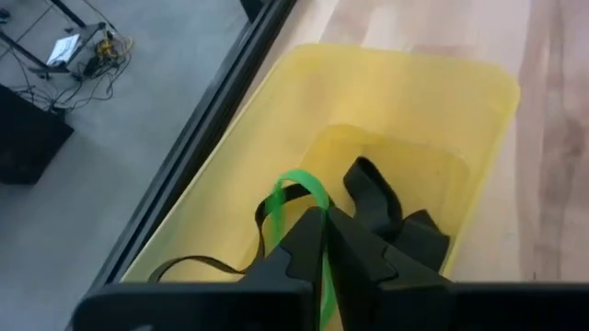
> Check whether the distance from the camera to point column 398, row 205 is below 0.4 m. True or false?
true
> Estimate how far from the lens the bin at pixel column 460, row 119 is.
Maybe 0.149 m.
> What's the depth of point column 202, row 22 in this frame?
The camera is 2.233 m from point column 202, row 22.
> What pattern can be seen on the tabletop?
The tabletop has a wood-grain pattern with lighter and darker streaks.
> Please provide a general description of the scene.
A translucent yellow container rests on a table, holding black strap-like items and a looped band, with a dark gripper in the foreground. Beyond the dark edge of the table, a grey floor is visible, with tangled cables and some dark equipment on it.
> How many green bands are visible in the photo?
One green band.
> From this vantage point, how far off is point column 206, row 252?
0.185 m.
